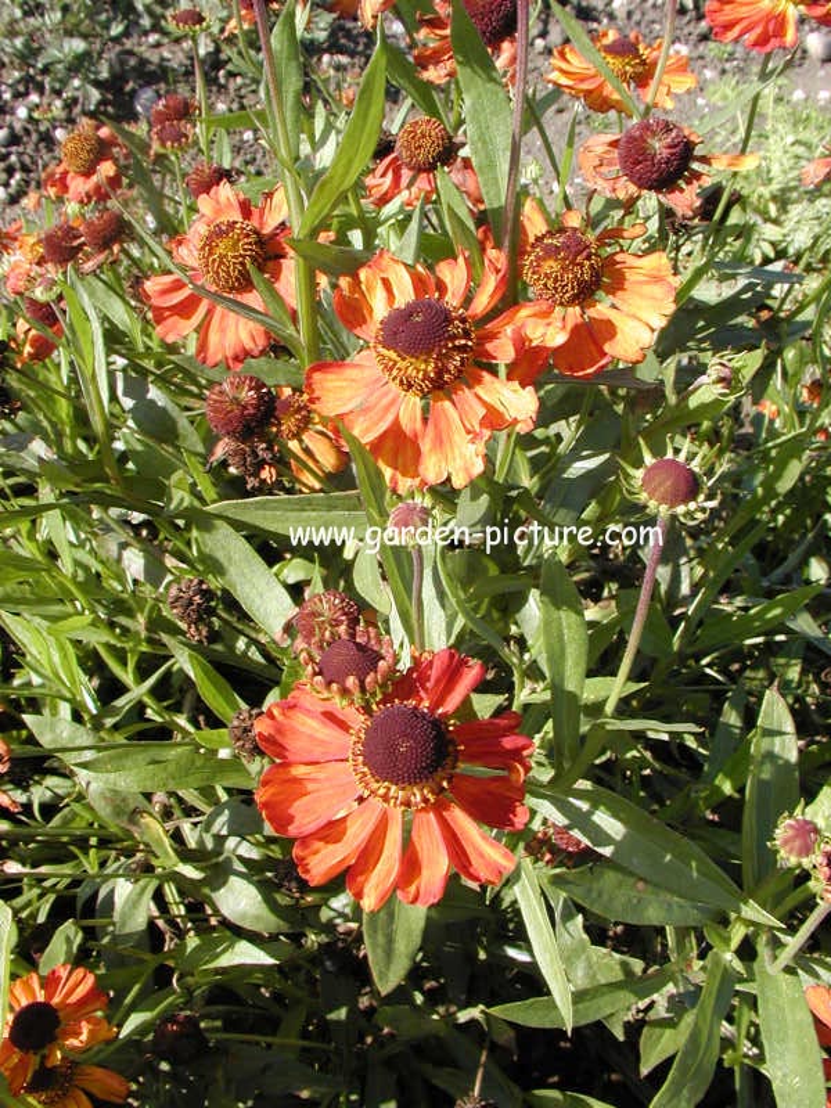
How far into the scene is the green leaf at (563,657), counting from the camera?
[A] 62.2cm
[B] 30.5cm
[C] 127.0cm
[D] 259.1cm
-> B
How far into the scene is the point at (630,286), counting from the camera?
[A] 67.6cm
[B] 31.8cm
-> B
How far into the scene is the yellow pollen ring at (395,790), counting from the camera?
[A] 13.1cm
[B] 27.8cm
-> B
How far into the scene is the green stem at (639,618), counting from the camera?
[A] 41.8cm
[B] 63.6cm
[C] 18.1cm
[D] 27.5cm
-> D
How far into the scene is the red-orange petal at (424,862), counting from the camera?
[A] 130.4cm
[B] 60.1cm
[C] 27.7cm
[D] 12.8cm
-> C
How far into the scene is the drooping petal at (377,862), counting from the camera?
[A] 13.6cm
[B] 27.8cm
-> B
